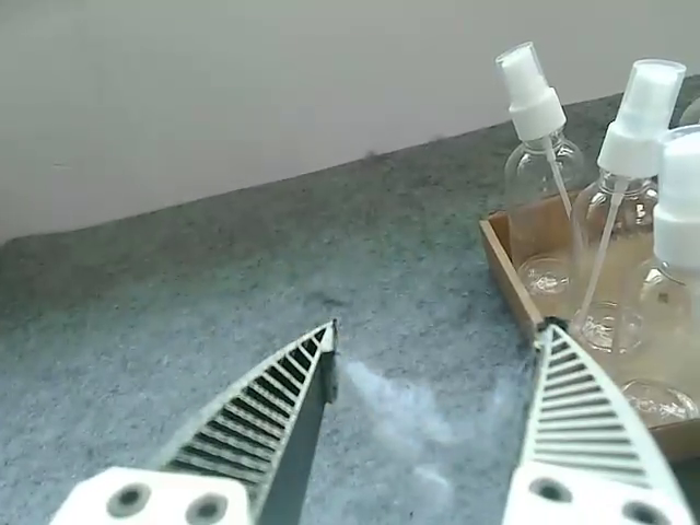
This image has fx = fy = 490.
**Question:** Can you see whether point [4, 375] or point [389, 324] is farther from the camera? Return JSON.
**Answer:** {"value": "point [4, 375]"}

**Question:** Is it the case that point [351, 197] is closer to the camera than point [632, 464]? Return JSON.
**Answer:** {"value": false}

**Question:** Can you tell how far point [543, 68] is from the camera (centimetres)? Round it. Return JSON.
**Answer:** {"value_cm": 43}

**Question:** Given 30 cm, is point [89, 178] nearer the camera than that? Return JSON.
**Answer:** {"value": false}

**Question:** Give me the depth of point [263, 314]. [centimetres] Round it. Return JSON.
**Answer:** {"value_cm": 36}

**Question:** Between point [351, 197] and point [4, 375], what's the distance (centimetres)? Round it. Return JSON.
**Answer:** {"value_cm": 32}

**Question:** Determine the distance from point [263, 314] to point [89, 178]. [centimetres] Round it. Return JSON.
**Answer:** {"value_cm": 28}

